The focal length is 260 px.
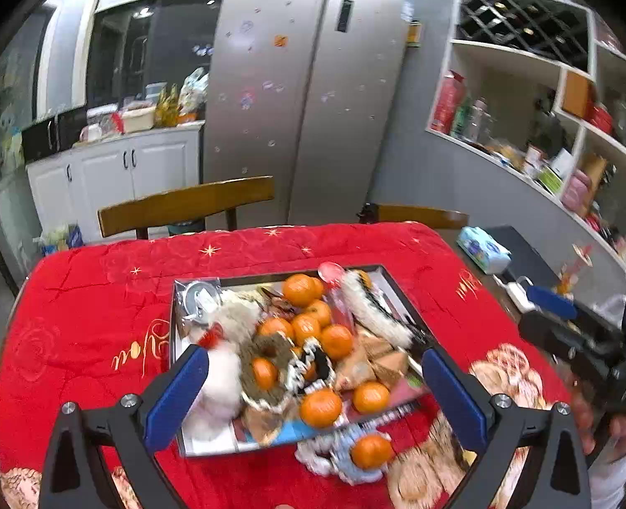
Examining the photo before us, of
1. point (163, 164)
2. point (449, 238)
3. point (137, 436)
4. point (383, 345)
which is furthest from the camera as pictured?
point (163, 164)

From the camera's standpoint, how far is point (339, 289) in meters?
0.324

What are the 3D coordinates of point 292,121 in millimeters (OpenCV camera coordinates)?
(-95, -605, 1045)

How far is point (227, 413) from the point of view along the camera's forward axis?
18.5 centimetres

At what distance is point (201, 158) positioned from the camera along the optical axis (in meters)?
1.370

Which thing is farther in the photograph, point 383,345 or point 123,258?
point 123,258

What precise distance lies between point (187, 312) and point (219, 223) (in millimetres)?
1074

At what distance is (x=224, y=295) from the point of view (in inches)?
11.20

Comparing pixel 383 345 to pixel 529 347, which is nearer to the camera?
pixel 383 345

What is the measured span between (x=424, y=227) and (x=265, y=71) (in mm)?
886

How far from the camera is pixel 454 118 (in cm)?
89.8

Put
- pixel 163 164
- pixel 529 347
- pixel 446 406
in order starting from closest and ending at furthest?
pixel 446 406 → pixel 529 347 → pixel 163 164

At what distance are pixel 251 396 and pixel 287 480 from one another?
0.098 m

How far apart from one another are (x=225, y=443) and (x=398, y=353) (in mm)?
204

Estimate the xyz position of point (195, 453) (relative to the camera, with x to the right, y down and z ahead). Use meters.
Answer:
(-0.099, 0.162, 0.146)

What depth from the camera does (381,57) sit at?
94.0 centimetres

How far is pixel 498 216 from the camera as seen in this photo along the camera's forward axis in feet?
2.500

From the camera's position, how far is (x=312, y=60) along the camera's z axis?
883 mm

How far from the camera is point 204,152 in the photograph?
99.6cm

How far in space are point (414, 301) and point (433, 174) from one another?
2.872 feet

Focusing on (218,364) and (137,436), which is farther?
(218,364)

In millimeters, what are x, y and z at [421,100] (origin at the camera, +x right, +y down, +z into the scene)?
(522, -763, 1004)

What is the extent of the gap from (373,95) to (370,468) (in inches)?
53.50
